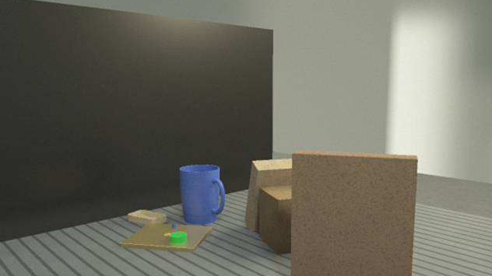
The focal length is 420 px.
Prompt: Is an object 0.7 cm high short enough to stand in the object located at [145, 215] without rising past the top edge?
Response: Yes

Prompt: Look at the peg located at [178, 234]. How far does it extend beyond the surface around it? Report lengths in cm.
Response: 1.3

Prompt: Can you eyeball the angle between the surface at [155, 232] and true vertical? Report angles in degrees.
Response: 90

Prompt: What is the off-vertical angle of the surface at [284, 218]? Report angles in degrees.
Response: 0

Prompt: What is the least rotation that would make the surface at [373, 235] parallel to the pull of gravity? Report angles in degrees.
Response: 0

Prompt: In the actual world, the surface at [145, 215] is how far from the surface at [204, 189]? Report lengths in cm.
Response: 18.9

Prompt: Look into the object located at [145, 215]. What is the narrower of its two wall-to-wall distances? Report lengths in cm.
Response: 4.7

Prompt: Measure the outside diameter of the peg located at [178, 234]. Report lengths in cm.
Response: 3.4

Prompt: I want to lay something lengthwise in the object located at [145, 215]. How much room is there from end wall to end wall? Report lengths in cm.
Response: 8.5

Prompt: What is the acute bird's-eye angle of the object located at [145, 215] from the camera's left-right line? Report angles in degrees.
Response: 32

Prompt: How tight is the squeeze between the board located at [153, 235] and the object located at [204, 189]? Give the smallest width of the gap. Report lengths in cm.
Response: 3.2

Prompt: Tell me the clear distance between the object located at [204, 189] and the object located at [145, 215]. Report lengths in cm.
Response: 3.9

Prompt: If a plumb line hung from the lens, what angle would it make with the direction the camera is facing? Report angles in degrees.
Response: 84

